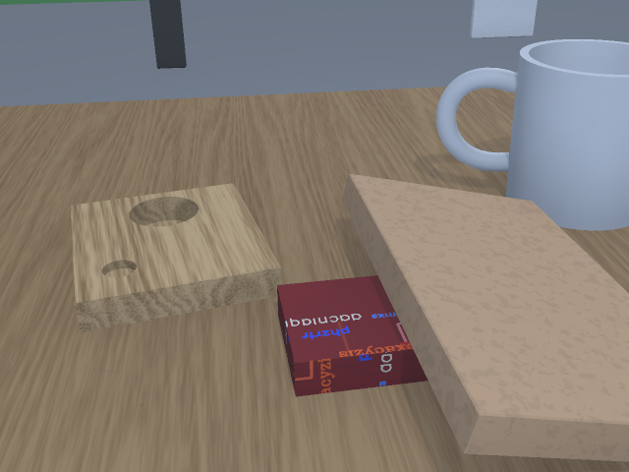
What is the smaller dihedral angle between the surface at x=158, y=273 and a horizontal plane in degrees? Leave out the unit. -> 0
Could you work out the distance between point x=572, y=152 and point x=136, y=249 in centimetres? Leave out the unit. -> 20
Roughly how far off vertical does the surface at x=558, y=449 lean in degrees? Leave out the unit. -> 0
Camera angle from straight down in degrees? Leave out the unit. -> 62
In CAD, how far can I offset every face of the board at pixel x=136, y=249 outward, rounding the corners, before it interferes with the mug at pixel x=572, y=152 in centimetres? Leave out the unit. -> 11
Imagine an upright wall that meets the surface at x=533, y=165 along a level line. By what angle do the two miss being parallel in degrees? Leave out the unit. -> 2
